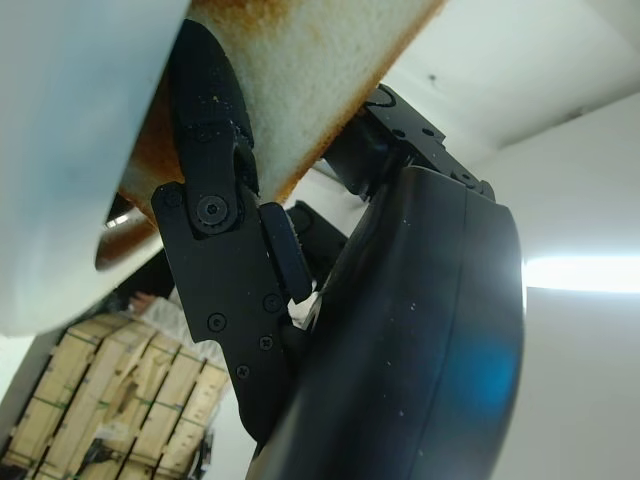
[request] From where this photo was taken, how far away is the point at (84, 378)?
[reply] 117.1 in.
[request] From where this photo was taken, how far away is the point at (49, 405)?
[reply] 109.1 in.
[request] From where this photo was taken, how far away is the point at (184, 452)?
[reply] 135.3 in.
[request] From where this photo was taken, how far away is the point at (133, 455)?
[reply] 126.1 in.
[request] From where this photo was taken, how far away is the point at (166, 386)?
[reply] 136.0 in.
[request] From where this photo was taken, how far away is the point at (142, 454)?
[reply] 127.9 in.
